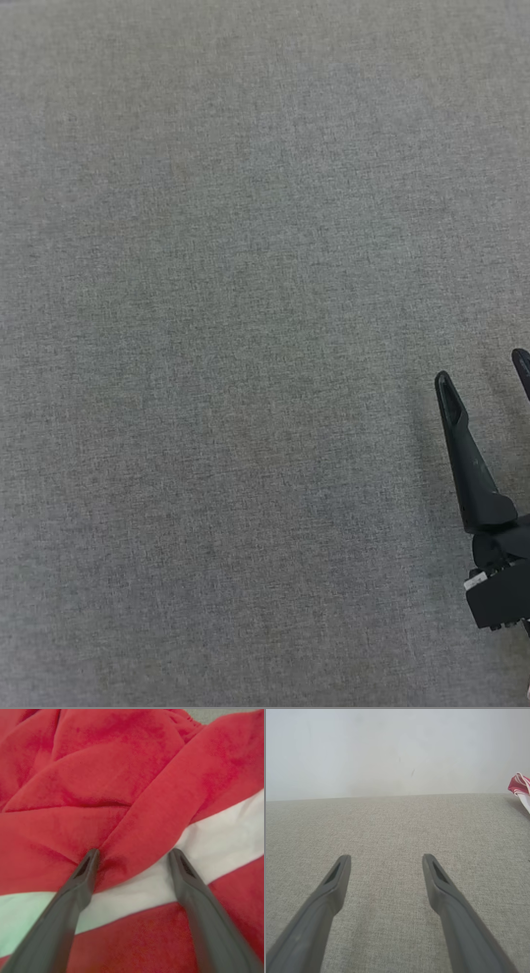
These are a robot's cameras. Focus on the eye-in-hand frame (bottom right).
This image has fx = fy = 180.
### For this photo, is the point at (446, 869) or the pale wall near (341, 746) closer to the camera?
point at (446, 869)

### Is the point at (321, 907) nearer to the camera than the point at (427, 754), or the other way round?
point at (321, 907)

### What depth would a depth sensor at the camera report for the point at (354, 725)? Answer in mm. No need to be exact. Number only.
424

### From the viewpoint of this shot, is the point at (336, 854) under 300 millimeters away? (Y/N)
Y

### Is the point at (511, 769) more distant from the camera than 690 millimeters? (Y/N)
N

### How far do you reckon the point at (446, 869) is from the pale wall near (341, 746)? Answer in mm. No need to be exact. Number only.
443

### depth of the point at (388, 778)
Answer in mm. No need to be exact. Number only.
487

